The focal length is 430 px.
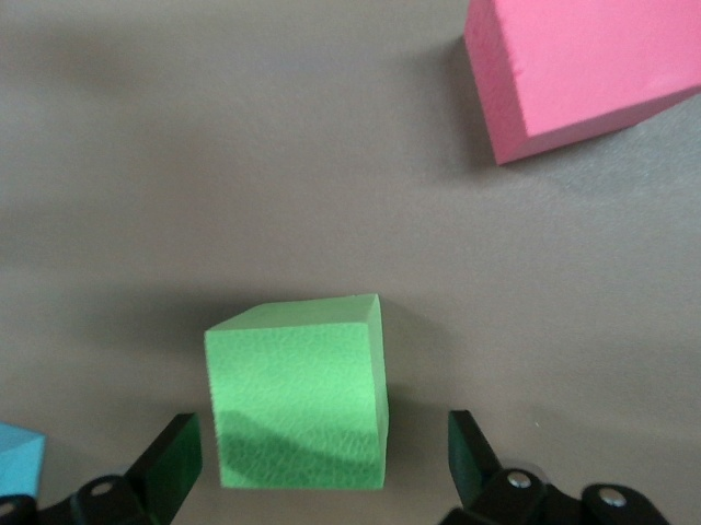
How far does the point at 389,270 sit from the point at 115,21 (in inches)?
7.49

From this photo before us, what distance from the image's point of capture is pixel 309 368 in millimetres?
140

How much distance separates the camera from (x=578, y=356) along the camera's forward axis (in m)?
0.18

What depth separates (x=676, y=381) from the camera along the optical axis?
0.18m

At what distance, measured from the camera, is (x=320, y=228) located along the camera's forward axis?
20.2 cm

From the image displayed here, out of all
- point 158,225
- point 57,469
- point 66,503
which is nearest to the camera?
point 66,503

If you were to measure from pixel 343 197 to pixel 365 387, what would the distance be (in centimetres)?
9.5

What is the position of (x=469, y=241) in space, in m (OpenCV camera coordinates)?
(0.052, -0.010, 0.190)

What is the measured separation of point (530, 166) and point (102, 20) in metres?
0.23

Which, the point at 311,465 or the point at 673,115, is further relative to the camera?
the point at 673,115

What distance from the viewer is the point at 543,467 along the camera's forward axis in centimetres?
19.0

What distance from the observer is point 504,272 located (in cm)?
18.8

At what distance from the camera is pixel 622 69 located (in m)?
0.12

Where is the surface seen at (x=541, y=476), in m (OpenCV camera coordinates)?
(0.085, 0.096, 0.190)

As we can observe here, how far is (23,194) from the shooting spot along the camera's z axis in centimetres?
23.4

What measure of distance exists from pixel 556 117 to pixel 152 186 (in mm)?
188

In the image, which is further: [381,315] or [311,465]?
[381,315]

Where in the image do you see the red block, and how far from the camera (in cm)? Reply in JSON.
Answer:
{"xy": [582, 72], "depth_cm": 12.4}
